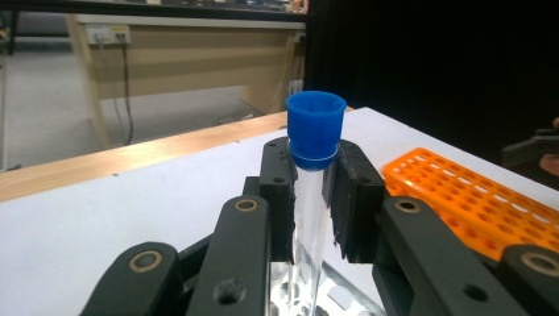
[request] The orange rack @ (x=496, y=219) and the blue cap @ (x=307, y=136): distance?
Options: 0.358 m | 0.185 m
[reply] 0.358 m
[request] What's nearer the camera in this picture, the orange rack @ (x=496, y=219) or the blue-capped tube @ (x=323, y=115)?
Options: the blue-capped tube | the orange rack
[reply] the blue-capped tube
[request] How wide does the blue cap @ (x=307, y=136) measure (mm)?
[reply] 17 mm.
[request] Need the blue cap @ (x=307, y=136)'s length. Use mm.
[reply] 26 mm.
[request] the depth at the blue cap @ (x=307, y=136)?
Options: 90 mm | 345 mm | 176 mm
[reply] 90 mm
